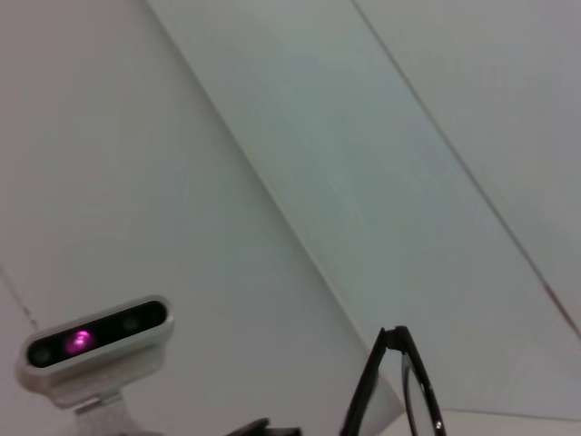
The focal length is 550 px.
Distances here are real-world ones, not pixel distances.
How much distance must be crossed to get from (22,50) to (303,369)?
0.567 m

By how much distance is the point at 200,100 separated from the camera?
79.9 cm

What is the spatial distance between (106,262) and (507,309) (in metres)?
0.483

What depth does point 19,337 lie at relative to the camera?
662 millimetres

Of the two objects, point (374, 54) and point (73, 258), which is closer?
point (374, 54)

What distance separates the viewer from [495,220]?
0.511m

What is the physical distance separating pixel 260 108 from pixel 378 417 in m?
0.475

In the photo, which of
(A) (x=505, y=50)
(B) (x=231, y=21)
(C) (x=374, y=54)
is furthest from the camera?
(B) (x=231, y=21)

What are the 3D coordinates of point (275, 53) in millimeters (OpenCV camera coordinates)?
(-25, -193, 642)

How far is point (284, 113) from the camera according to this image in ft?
2.265

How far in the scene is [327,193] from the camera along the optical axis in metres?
0.705

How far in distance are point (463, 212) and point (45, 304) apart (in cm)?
50.2

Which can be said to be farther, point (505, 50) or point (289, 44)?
point (289, 44)

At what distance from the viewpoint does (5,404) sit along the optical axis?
25.44 inches

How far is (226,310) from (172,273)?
89 mm

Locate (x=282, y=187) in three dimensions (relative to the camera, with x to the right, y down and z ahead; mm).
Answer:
(-20, -45, 779)

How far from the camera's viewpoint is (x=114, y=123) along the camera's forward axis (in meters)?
0.744

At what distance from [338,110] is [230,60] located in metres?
0.187

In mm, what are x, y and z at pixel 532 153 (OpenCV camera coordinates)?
(189, -53, 445)

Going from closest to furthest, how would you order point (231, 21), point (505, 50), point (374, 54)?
1. point (505, 50)
2. point (374, 54)
3. point (231, 21)

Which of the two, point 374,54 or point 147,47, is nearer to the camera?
point 374,54

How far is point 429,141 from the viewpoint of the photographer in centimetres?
52.8

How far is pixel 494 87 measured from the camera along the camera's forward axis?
443mm
